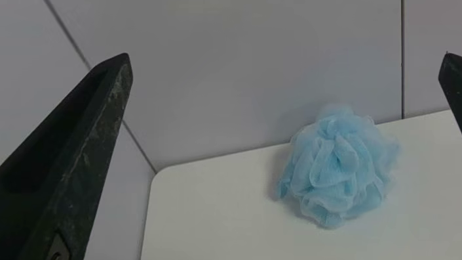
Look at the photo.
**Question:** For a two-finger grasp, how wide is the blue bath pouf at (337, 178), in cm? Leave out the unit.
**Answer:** 13.1

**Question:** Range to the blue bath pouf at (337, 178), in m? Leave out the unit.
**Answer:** 0.489

